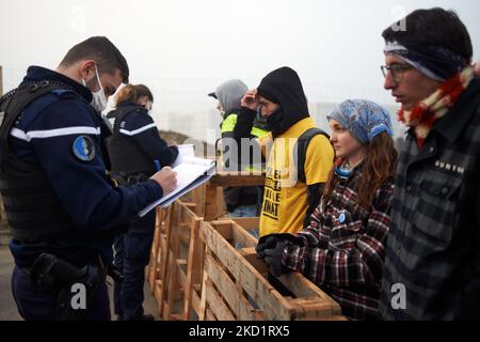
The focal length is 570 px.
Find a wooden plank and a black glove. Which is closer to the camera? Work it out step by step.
Wooden plank: at (192, 268), depth ≈ 274.4 cm
Black glove: at (274, 241), depth ≈ 180.0 cm
Compare the depths: 180.0 < 274.4
Closer: black glove
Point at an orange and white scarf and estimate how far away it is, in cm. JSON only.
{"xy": [435, 105], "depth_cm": 144.2}
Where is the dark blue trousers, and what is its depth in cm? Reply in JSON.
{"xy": [133, 266], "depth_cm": 294.7}
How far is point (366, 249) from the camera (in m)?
1.66
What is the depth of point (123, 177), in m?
3.09
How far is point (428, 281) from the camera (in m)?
1.42
